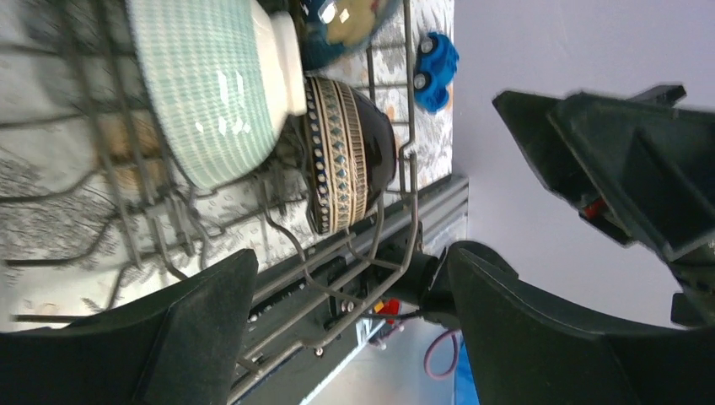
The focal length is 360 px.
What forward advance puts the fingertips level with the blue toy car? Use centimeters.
35.8
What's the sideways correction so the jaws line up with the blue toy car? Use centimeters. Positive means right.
10.2
